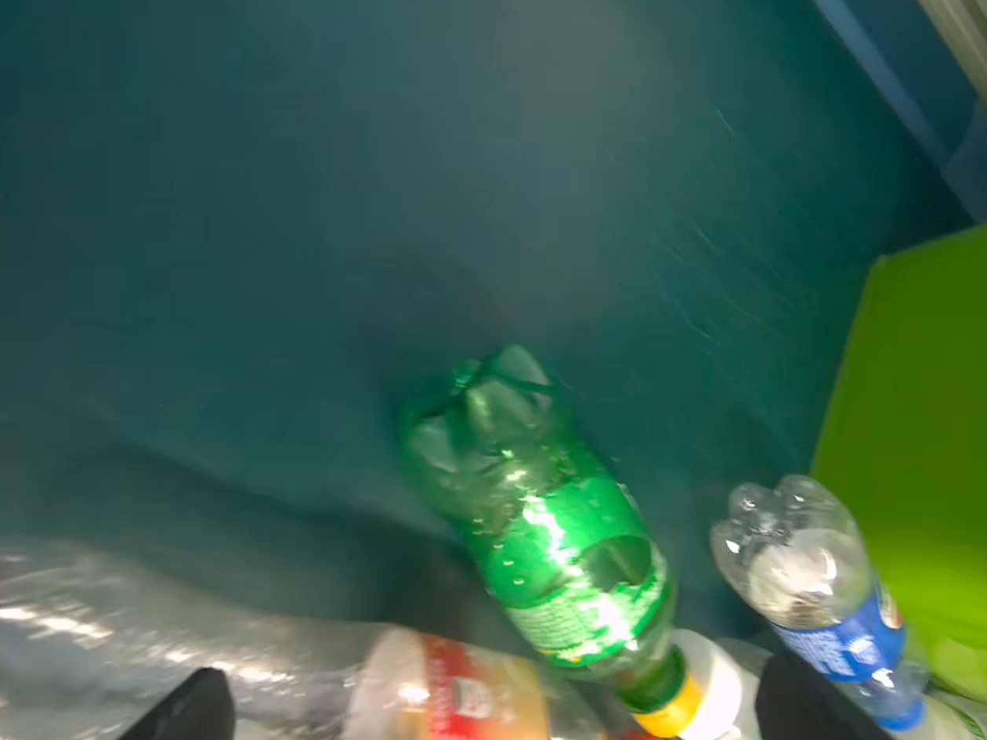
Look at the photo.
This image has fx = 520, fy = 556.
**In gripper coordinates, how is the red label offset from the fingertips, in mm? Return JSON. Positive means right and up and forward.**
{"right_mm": -7, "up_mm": -66, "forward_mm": 37}

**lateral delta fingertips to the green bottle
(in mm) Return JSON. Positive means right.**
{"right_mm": 20}

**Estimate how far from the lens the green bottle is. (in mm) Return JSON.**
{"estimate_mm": 179}

